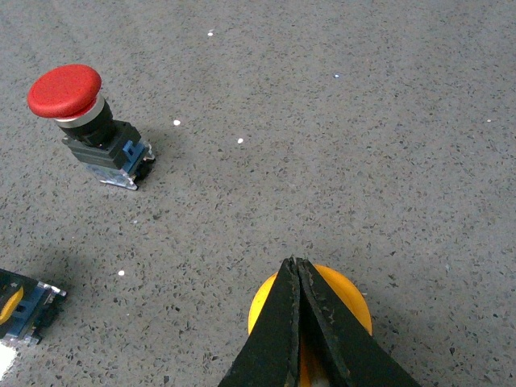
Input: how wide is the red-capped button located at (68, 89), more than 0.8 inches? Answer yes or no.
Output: Yes
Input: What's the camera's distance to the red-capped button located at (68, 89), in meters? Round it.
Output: 0.17 meters
